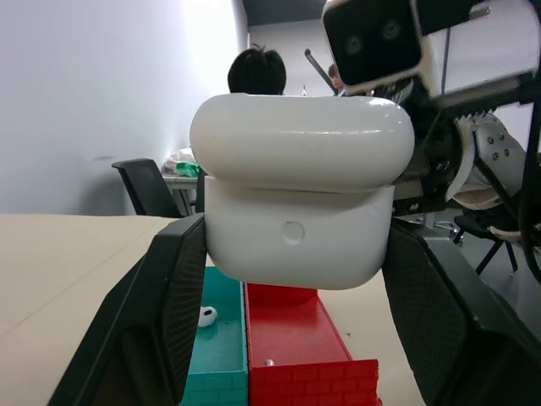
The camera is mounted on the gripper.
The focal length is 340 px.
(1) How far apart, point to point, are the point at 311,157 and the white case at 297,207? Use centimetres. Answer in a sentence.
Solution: A string stretched from the point at 311,157 to the white case at 297,207 would measure 1.6cm.
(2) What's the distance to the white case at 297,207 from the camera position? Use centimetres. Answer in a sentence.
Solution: The depth of the white case at 297,207 is 8.6cm.
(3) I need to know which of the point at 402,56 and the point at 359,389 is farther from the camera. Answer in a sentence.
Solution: Of the pair the point at 402,56 and the point at 359,389, the one farther out is the point at 359,389.
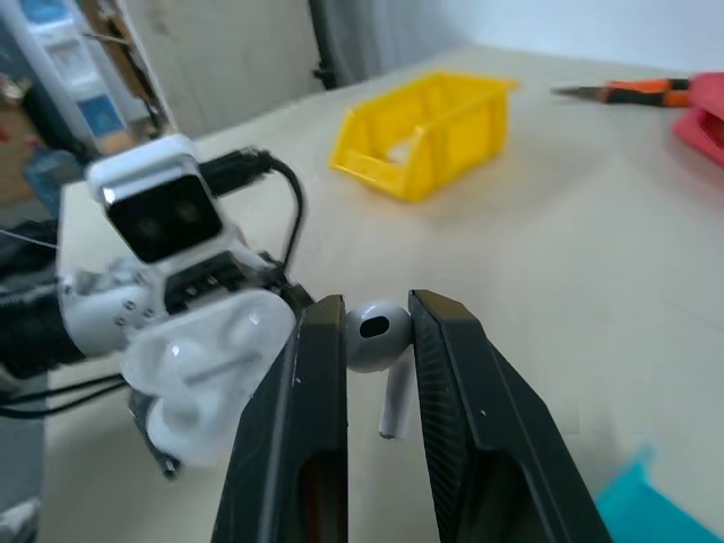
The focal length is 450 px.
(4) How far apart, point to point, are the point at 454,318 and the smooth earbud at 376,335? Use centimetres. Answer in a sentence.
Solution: A string stretched from the point at 454,318 to the smooth earbud at 376,335 would measure 2.2cm.
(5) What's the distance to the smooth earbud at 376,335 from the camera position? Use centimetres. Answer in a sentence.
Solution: The depth of the smooth earbud at 376,335 is 9.6cm.
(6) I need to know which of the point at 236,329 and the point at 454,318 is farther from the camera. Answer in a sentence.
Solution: Of the pair the point at 236,329 and the point at 454,318, the one farther out is the point at 236,329.
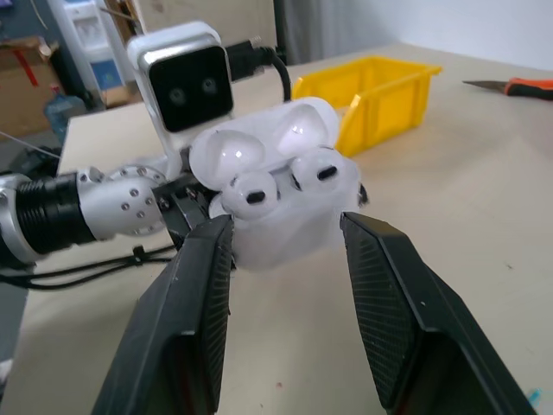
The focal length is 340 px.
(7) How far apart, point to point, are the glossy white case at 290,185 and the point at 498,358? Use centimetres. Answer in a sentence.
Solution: A string stretched from the glossy white case at 290,185 to the point at 498,358 would measure 8.4cm.
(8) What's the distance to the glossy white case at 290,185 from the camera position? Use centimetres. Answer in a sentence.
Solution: The depth of the glossy white case at 290,185 is 12.7cm.
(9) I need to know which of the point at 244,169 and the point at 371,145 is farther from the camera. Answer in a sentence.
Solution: Of the pair the point at 244,169 and the point at 371,145, the one farther out is the point at 371,145.
